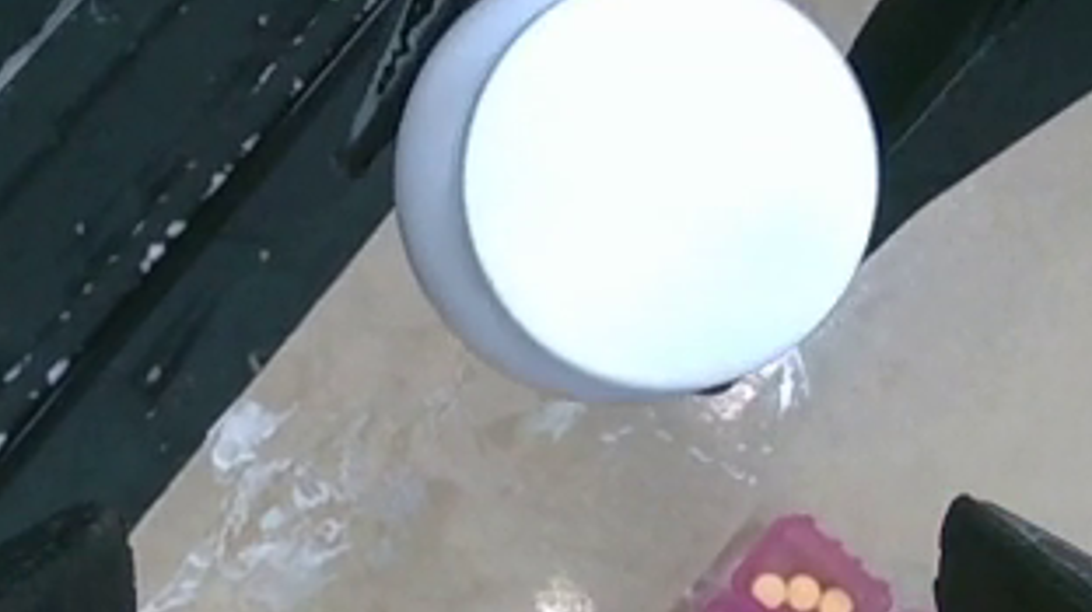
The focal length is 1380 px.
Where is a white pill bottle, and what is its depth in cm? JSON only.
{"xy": [638, 138], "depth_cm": 12.4}
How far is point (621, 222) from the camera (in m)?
0.125
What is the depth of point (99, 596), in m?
0.138
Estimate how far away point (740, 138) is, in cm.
12.5
